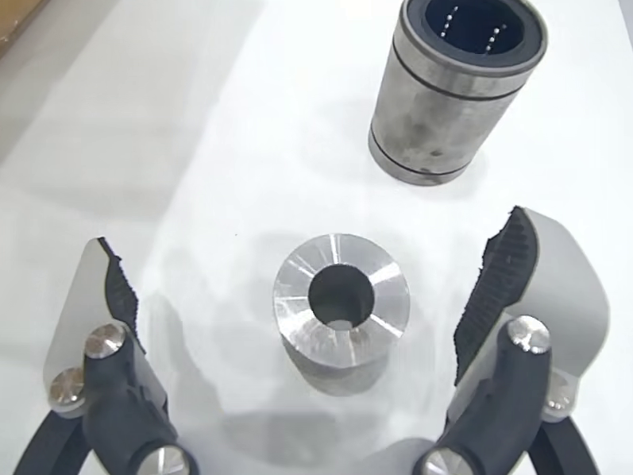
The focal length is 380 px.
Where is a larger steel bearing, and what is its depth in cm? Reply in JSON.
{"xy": [459, 79], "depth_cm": 12.0}
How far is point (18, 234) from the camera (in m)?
0.161
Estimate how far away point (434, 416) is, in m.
0.135
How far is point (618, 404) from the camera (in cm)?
13.7
